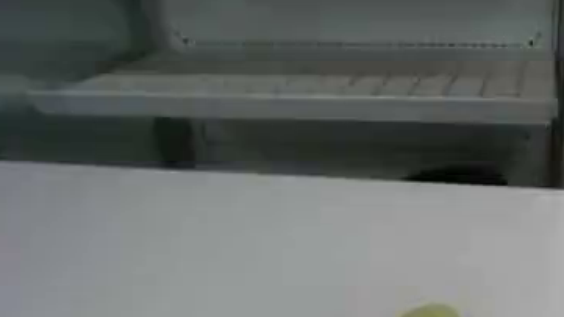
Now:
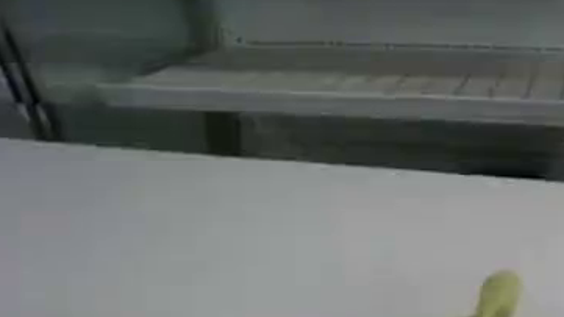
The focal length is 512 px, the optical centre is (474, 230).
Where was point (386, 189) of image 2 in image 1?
[318, 202]
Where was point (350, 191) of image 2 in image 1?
[279, 205]
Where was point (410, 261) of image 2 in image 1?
[334, 281]
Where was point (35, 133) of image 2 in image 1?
out of view
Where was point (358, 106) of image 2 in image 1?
[308, 109]
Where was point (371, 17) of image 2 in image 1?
[322, 16]
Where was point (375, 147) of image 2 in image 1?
[333, 149]
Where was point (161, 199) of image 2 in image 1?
[73, 220]
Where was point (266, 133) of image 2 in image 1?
[219, 137]
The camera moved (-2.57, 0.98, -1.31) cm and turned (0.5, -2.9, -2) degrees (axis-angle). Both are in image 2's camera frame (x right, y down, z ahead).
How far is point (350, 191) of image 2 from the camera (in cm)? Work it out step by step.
Same point in image 1: (279, 205)
Lens distortion: small
With the camera's turn undone = (279, 205) rotated by (-0.5, 2.9, 2) degrees = (309, 204)
Shift in x = 309 - 350 = -41 px
Pixels from centre = 309 - 474 = -165 px
Depth = (focal length * move right - pixels from centre * move ahead) / shift = (512 * (-2.57) - (-165) * (-1.31)) / (-41) = (-1315.84 - 216.15) / (-41) = -1531.99 / (-41) = 37.4 cm
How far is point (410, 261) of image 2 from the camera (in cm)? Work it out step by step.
Same point in image 1: (334, 281)
Lens distortion: small
With the camera's turn undone = (334, 281) rotated by (-0.5, 2.9, 2) degrees = (360, 280)
Shift in x = 360 - 410 = -50 px
Pixels from centre = 360 - 474 = -114 px
Depth = (focal length * move right - pixels from centre * move ahead) / shift = (512 * (-2.57) - (-114) * (-1.31)) / (-50) = (-1315.84 - 149.34) / (-50) = -1465.18 / (-50) = 29.3 cm
